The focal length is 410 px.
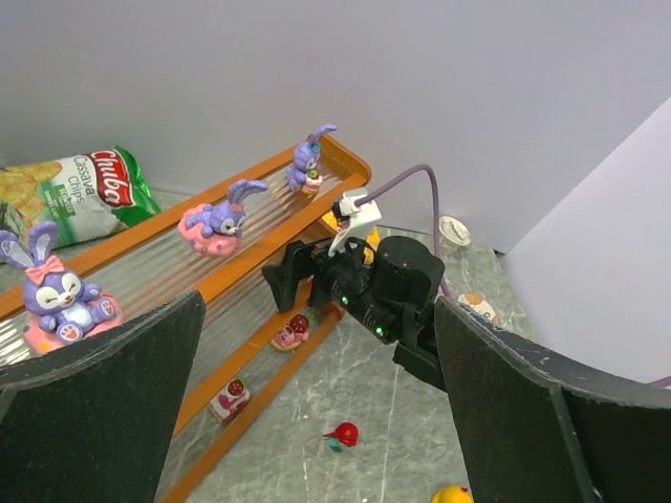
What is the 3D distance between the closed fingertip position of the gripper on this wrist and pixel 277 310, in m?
0.445

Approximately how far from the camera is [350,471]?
602 mm

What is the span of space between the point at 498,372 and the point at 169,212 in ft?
1.252

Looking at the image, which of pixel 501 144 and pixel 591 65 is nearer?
pixel 591 65

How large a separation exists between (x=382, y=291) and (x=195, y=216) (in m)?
0.203

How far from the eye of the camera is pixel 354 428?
23.60 inches

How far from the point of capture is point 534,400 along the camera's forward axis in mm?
74

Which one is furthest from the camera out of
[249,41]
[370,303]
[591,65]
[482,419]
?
[591,65]

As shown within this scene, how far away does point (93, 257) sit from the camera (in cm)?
34.6

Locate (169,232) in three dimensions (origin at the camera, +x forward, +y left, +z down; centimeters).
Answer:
(39.7, 16.0, -2.1)

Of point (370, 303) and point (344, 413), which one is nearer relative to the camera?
point (370, 303)

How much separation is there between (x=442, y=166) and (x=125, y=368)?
0.864 m

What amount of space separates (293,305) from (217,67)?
405mm

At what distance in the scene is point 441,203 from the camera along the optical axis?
3.202 feet

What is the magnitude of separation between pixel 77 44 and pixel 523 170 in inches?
34.19

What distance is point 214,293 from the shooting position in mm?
368

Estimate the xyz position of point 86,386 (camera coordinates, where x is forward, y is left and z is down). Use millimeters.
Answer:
(81, 49, 26)

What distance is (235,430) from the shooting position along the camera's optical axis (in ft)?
1.832

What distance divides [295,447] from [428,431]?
0.779 ft

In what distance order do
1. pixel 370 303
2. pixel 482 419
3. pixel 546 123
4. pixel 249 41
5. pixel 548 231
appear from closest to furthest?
1. pixel 482 419
2. pixel 370 303
3. pixel 249 41
4. pixel 546 123
5. pixel 548 231

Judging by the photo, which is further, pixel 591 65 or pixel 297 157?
pixel 591 65

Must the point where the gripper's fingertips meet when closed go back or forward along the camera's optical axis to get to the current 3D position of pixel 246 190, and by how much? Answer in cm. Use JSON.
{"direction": "forward", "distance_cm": 21.6}

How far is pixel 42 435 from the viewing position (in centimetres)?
6.9

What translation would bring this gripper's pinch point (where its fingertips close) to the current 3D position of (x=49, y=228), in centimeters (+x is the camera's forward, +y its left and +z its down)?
(12.1, 18.3, -3.4)

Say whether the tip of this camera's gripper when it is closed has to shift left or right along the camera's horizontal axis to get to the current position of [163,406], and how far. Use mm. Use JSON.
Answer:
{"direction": "left", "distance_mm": 43}

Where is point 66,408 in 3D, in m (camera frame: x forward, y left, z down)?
(0.075, 0.049, 0.028)

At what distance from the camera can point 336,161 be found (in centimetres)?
58.1
